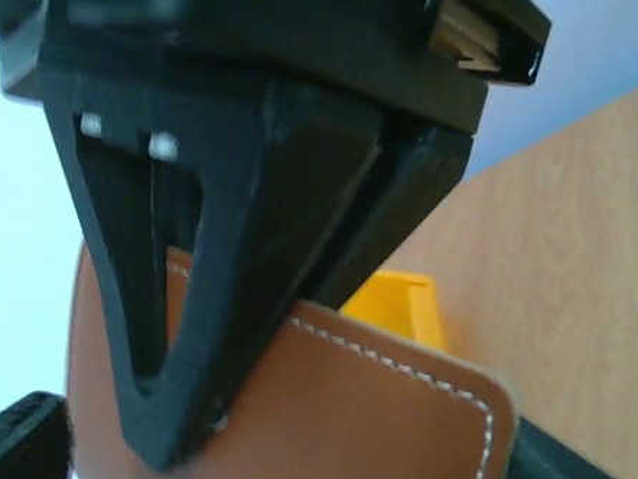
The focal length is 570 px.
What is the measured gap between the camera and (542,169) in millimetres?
649

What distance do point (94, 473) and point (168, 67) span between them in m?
0.105

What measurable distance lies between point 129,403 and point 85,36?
66 mm

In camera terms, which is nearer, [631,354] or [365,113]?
[365,113]

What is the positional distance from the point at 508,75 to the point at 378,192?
4.3cm

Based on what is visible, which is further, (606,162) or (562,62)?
(562,62)

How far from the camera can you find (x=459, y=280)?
2.047 feet

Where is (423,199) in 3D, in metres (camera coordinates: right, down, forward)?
(0.018, -0.007, 0.099)

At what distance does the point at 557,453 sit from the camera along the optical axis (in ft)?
0.247

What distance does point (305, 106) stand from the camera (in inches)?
2.61

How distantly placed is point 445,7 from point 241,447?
0.260 ft

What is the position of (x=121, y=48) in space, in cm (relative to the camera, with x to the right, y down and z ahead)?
(-3.0, -2.9, 8.3)

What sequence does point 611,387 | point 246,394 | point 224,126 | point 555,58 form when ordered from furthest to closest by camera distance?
point 555,58
point 611,387
point 246,394
point 224,126

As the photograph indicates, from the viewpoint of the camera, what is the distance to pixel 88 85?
0.090m

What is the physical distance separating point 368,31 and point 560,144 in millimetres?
639

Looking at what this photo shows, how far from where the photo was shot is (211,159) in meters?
0.074

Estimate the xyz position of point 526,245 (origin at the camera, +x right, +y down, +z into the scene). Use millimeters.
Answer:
(203, 6, 582)

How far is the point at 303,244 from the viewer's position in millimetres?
80

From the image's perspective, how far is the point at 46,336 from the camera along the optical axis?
0.590m

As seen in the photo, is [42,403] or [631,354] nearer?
[42,403]

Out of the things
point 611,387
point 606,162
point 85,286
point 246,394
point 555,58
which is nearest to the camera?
point 246,394

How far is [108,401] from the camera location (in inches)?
5.01

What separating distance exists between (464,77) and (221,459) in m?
0.079
